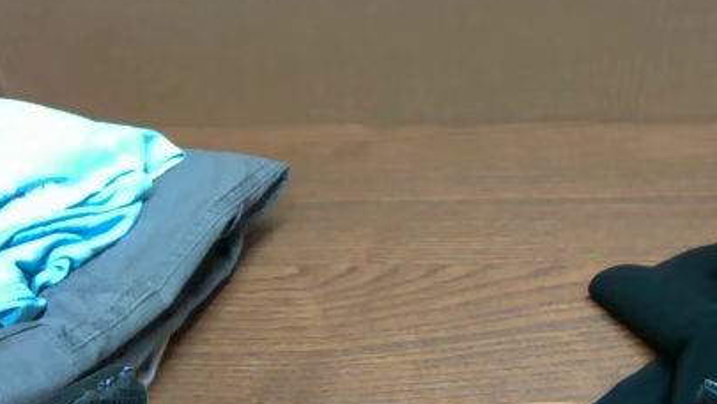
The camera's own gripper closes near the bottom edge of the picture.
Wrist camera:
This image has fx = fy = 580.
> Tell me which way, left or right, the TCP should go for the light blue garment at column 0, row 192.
Left.
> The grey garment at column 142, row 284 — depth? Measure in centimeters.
Approximately 29.7 cm.
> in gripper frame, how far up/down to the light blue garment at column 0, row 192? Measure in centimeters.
Down by 6.0 cm.
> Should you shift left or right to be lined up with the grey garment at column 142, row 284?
Left.
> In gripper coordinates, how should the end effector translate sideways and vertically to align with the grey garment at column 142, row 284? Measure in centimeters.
Left by 14.5 cm and down by 9.9 cm.
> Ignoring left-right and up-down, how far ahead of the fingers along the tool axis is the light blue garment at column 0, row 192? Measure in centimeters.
Approximately 20.5 cm.
